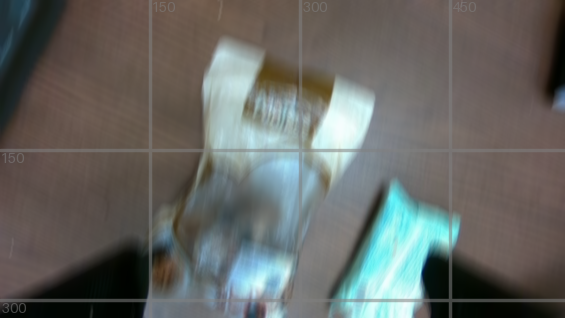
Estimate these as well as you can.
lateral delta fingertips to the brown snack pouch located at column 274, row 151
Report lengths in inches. left by 0.3
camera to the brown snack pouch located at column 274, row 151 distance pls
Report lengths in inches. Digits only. 9.9
